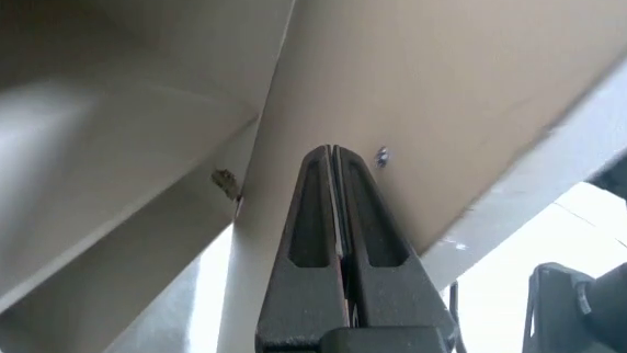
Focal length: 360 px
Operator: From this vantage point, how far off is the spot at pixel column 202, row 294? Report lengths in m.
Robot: The spot at pixel column 202, row 294 sits about 0.740 meters away.
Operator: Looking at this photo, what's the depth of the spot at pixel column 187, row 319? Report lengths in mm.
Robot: It's 700 millimeters away.
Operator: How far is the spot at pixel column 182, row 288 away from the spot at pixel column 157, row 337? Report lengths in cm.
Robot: It's about 9.9 centimeters.
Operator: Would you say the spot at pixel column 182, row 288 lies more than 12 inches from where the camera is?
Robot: Yes.
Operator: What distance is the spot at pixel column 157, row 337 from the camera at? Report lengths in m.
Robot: I'd estimate 0.657 meters.
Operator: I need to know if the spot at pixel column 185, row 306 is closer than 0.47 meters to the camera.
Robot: No.
